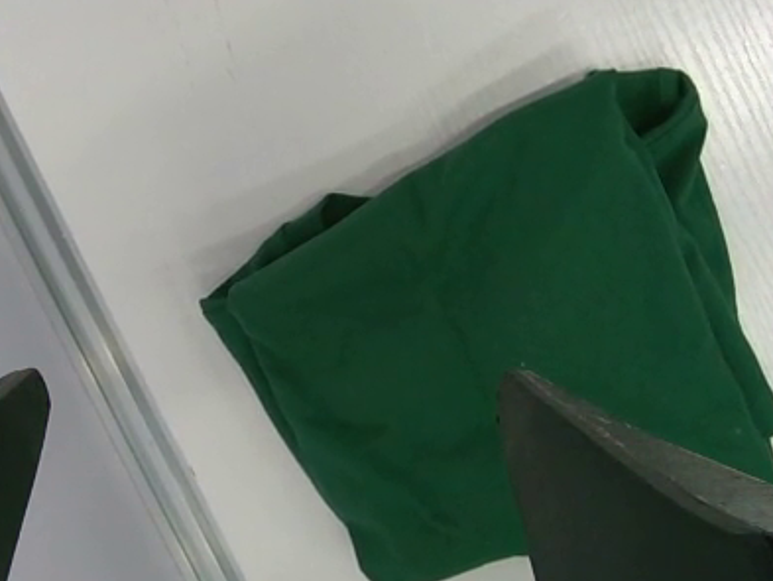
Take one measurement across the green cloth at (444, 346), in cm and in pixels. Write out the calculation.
Real span ≈ 23.6 cm
Edge pixels: (261, 399), (728, 266)
Span in the image = √((728 − 261)² + (399 − 266)²) = 486 px
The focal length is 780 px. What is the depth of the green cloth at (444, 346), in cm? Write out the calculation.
Distance = focal length × real span ÷ span in the image = 780 × 23.6 ÷ 486 = 37.9 cm
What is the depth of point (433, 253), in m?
0.369
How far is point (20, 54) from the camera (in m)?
0.444
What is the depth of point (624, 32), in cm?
35.6
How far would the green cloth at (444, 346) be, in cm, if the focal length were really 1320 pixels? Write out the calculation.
Distance = focal length × real span ÷ span in the image = 1320 × 23.6 ÷ 486 = 64.1 cm
